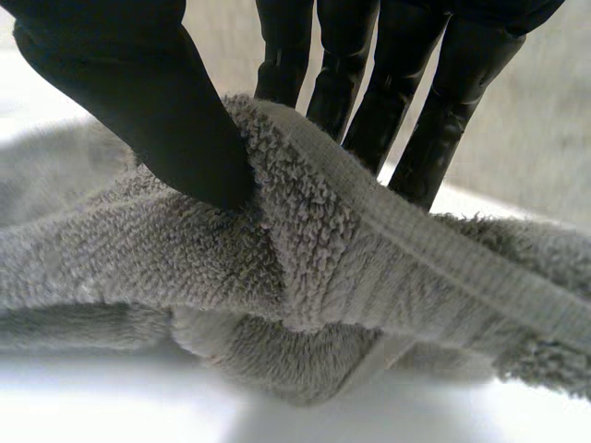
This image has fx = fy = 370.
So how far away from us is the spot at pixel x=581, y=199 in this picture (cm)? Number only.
48.8
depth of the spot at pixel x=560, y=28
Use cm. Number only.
43.2
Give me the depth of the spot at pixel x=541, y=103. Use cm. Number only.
46.7
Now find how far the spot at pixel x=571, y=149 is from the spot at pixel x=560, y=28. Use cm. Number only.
15.1
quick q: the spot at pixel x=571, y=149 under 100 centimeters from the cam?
Yes.
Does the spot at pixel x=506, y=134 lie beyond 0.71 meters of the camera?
No.
